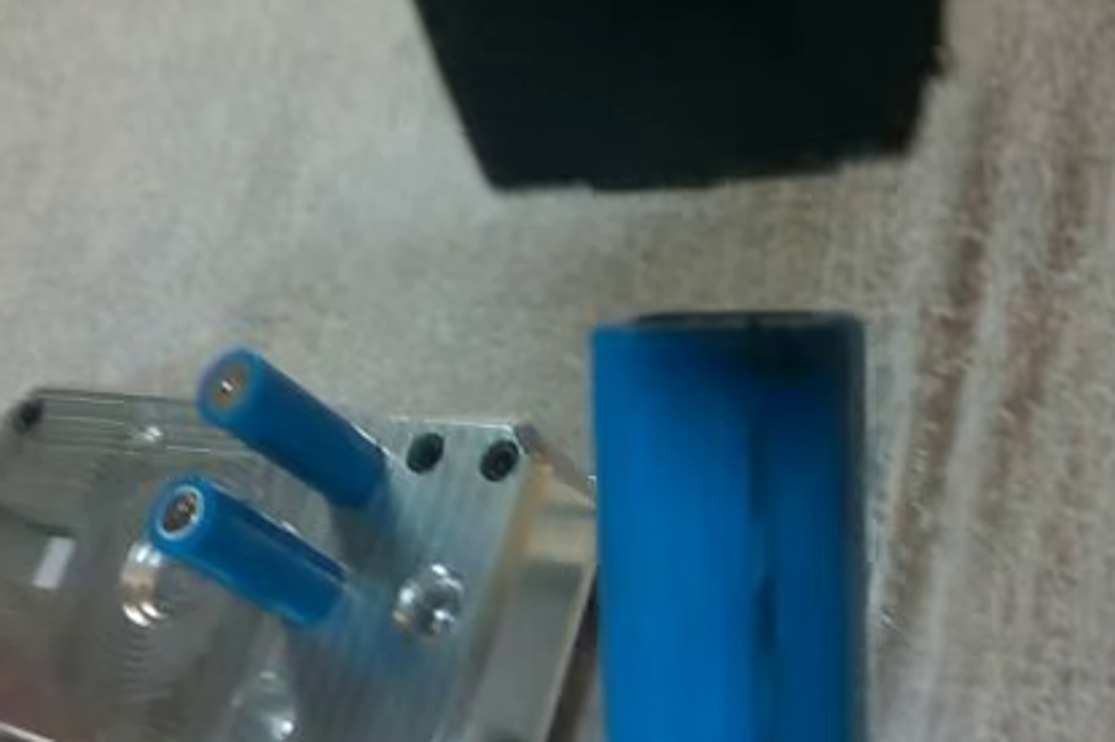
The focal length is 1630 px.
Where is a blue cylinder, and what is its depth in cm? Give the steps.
Position in the image: (732, 418)
Edge pixels: (606, 698), (864, 694)
Size in pixels = √((864 - 606)² + (698 - 694)²) = 258 px
True size ≈ 1.5 cm
Distance = focal length × true size / size in pixels = 1630 × 1.5 / 258 = 9.5 cm
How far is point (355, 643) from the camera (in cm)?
37.5
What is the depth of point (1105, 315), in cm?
39.2
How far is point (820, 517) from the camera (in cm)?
9.0
